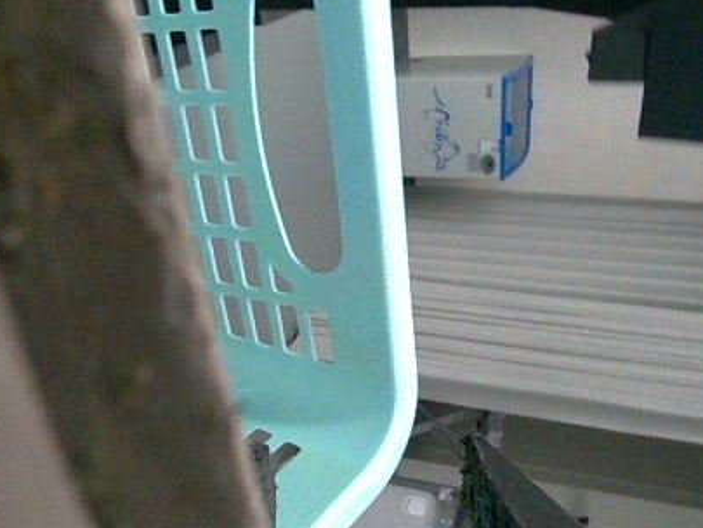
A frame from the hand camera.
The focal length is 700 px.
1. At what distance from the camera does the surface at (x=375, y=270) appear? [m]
0.265 metres
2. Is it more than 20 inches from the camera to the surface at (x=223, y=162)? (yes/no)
No
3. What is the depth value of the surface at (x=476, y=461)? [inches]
3.7 inches
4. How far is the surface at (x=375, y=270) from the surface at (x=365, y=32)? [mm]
86 millimetres
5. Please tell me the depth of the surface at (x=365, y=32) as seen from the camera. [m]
0.227 metres
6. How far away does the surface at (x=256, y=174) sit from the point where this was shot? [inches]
10.0 inches
